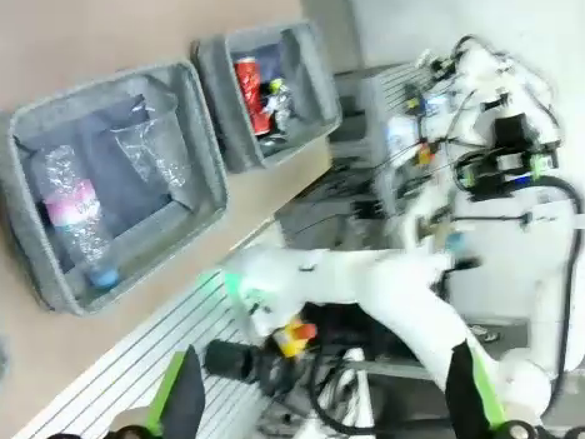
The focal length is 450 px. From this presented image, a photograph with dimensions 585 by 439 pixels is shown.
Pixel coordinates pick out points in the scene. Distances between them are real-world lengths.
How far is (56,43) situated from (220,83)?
0.258 m

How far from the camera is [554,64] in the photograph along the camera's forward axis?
2.743 meters

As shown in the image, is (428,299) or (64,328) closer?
(64,328)

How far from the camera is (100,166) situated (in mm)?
520

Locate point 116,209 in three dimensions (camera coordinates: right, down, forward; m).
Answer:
(-0.221, -0.014, 0.543)

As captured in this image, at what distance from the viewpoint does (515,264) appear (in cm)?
339.6

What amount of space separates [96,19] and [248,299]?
0.666 m

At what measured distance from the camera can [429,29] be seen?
3.115 metres

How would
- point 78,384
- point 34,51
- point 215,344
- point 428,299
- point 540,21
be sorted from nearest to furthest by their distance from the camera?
point 34,51 → point 78,384 → point 428,299 → point 215,344 → point 540,21

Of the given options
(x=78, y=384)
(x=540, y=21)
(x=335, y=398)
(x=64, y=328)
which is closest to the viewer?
(x=64, y=328)

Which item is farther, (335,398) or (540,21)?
(540,21)

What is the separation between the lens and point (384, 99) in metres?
1.954

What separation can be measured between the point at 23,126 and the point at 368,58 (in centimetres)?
336.4

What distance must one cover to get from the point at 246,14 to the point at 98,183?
449mm

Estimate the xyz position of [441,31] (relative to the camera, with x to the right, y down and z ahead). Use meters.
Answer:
(1.104, -1.410, 3.076)

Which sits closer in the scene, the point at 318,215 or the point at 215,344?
the point at 215,344

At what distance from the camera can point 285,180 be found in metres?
0.904

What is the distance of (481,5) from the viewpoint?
283.9 centimetres

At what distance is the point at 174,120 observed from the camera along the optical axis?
23.55 inches

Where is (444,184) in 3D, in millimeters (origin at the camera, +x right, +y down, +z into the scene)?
(885, -210, 2550)

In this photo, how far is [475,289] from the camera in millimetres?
3674

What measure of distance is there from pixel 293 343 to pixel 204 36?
0.727 m

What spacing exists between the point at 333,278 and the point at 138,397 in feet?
1.449
